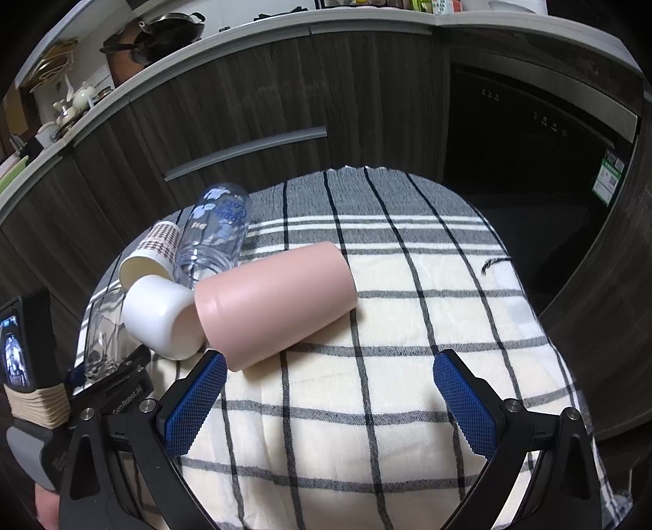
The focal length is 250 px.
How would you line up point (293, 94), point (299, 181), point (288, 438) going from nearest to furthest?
point (288, 438)
point (299, 181)
point (293, 94)

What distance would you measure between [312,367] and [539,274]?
558mm

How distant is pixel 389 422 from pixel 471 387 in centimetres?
9.6

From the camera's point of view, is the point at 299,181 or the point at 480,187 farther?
the point at 480,187

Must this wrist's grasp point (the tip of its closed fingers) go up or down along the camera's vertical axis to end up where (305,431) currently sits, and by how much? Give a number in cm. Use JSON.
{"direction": "down", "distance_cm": 7.2}

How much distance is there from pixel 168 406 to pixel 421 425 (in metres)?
0.16

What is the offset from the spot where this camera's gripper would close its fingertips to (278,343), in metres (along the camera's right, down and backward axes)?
(-0.036, 0.007, -0.037)

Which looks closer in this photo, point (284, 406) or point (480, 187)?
point (284, 406)

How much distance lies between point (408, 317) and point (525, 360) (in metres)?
0.11

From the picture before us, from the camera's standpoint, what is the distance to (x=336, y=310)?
7.06 inches

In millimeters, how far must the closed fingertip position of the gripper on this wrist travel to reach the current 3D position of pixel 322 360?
66

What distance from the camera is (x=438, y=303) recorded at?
0.671ft

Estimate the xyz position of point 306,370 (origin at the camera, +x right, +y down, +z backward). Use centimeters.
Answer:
(-1.8, 7.0, -18.6)

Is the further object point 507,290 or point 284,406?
point 507,290

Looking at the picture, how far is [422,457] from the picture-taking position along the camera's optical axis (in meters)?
0.13

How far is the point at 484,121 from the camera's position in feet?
1.53

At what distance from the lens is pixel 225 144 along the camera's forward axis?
68.0 cm

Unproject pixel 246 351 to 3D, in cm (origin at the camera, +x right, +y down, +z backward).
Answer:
(-5.5, 4.8, -15.6)

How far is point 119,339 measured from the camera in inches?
8.69

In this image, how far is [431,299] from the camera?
20.8cm

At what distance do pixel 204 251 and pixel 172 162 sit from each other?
744mm

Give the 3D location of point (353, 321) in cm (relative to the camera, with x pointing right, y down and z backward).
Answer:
(2.0, 3.5, -20.7)

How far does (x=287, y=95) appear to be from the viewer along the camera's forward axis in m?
0.59

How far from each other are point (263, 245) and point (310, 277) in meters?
0.14

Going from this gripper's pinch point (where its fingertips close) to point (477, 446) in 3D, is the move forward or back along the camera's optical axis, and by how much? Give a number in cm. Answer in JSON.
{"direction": "back", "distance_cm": 6.8}

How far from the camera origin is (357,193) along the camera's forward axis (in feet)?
1.05

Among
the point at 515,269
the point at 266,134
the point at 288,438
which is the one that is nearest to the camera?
the point at 288,438
